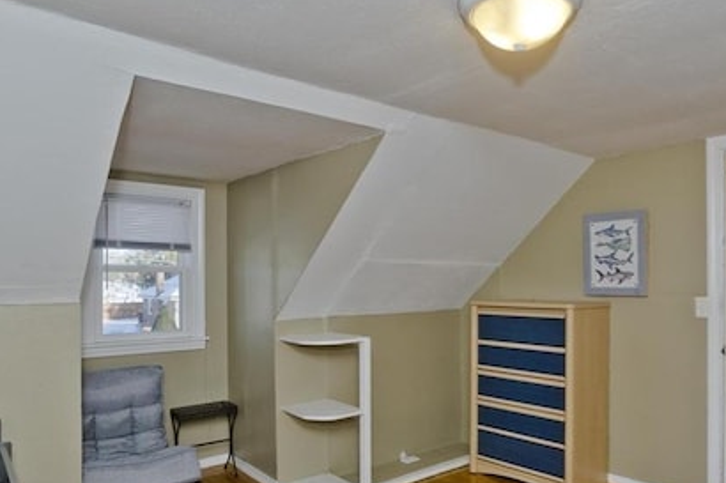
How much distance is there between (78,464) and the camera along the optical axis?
2.77 meters

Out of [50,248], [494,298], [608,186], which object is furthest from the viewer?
[494,298]

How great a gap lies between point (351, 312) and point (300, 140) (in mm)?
1320

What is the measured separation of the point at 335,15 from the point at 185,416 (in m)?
2.90

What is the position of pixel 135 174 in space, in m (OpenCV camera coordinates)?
(-1.43, -0.41, 3.88)

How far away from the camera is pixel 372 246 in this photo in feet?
11.4

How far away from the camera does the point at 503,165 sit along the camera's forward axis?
340cm

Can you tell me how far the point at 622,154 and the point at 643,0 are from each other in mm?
2041

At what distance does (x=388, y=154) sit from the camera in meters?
2.96

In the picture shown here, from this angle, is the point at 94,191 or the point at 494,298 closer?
the point at 94,191

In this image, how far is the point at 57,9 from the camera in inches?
73.1

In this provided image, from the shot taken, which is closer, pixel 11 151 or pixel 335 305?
pixel 11 151

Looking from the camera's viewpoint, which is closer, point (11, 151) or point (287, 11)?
point (287, 11)

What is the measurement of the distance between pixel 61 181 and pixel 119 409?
1.73 meters

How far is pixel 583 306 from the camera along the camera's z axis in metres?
3.31

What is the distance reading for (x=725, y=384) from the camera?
9.94 ft

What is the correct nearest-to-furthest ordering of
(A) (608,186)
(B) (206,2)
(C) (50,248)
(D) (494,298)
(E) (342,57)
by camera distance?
(B) (206,2) → (E) (342,57) → (C) (50,248) → (A) (608,186) → (D) (494,298)

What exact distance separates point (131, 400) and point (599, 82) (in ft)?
10.2

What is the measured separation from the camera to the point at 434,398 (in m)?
4.27

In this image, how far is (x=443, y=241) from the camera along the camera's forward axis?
12.3 ft

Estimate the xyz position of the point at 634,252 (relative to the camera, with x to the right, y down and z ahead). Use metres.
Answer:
(1.67, 0.06, 3.38)

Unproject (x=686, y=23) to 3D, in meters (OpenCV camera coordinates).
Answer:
(1.02, -0.69, 1.78)

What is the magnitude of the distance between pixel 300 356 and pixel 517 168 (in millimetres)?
1795
